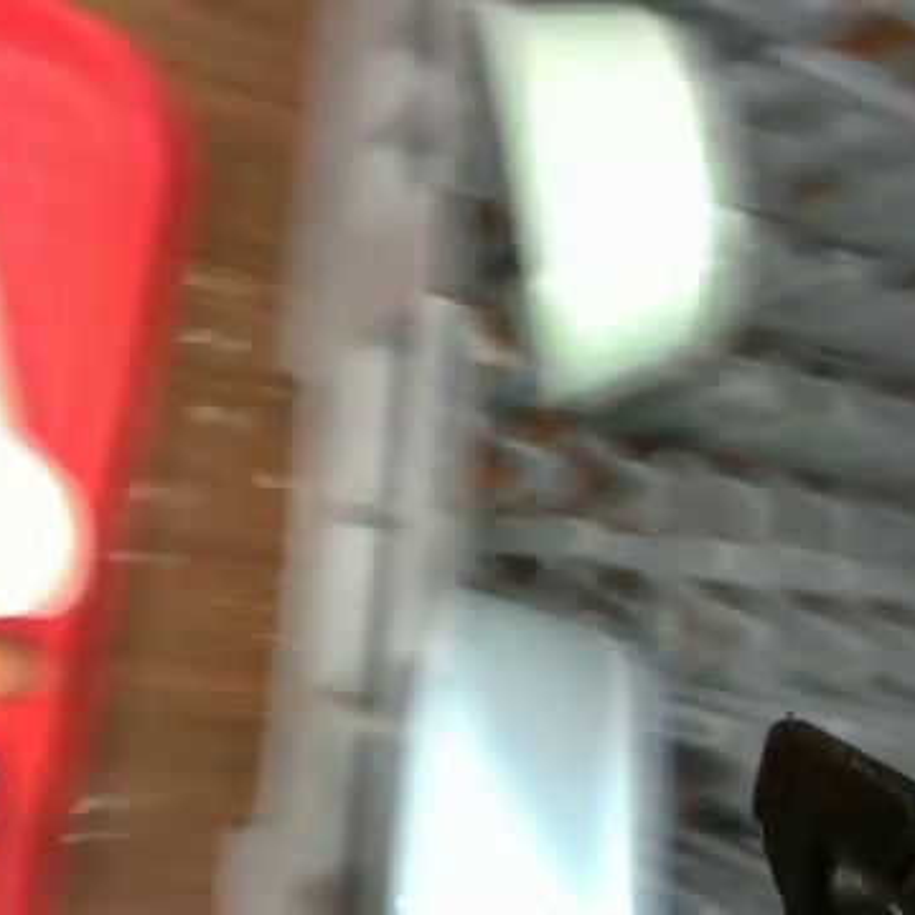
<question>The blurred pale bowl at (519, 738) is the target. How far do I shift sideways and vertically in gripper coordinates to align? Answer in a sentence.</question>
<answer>Aligning the claw with the blurred pale bowl at (519, 738) in the gripper's own frame takes 3.4 cm right and 6.4 cm down.</answer>
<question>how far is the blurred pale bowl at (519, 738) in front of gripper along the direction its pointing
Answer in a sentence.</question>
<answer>The along-axis distance from the fingertips to the blurred pale bowl at (519, 738) works out to 7.1 cm.</answer>
